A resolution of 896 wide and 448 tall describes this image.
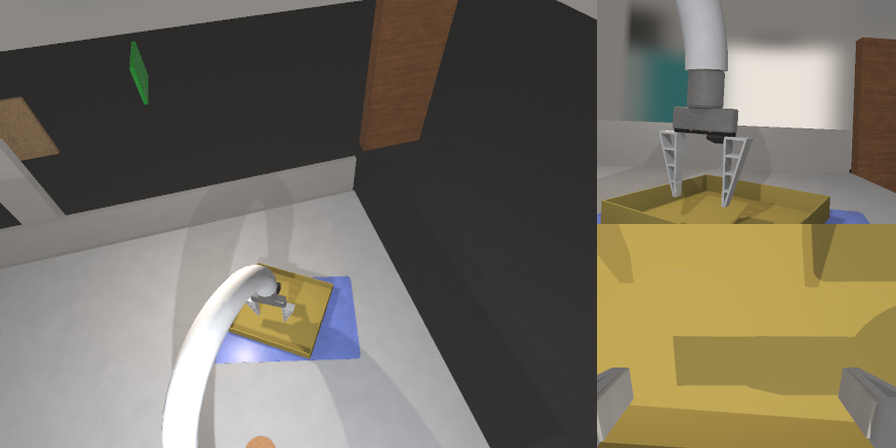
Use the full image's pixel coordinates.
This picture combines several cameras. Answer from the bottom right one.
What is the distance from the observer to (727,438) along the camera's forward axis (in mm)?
156

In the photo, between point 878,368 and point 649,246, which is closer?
point 649,246

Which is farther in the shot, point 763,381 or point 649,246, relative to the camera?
point 763,381

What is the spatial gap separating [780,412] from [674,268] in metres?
0.104

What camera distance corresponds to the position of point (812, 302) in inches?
5.08

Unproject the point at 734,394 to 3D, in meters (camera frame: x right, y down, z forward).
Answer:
(-0.007, 0.035, 0.146)

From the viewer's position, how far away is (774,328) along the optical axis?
0.133 meters

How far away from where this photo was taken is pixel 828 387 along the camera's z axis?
14.6 centimetres

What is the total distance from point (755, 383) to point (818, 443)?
2.42 inches

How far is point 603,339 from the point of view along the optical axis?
13.3cm

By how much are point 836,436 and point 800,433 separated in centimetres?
2.4

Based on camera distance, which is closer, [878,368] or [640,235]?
[640,235]

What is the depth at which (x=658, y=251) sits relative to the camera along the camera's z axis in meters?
0.119

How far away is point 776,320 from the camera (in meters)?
0.132

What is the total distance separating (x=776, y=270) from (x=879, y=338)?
0.070 metres

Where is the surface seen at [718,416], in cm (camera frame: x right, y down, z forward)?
(-1.8, 5.0, 15.1)

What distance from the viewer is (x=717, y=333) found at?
133mm
